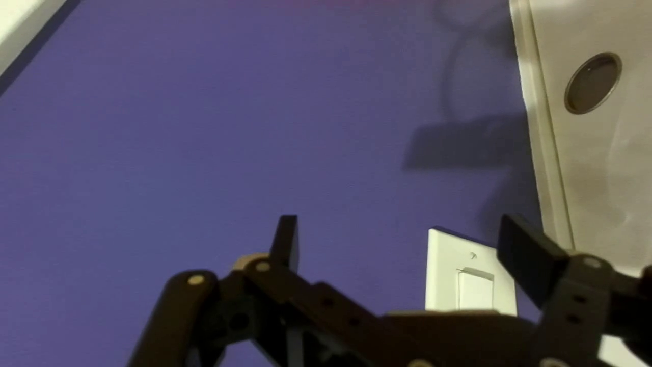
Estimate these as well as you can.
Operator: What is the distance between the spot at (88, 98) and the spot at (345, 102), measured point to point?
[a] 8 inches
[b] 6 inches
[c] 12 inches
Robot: [a]
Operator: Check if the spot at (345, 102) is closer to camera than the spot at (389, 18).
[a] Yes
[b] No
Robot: [a]
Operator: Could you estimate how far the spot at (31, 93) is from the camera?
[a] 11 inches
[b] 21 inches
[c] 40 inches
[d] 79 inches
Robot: [a]
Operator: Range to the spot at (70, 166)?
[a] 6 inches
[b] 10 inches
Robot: [b]
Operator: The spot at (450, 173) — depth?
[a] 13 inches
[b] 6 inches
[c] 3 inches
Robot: [a]
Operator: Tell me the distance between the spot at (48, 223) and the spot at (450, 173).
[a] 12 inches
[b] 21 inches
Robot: [a]
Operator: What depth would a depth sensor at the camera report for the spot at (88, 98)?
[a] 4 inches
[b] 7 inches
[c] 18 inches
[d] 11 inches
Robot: [d]
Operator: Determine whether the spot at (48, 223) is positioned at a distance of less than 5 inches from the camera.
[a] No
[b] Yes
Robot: [a]
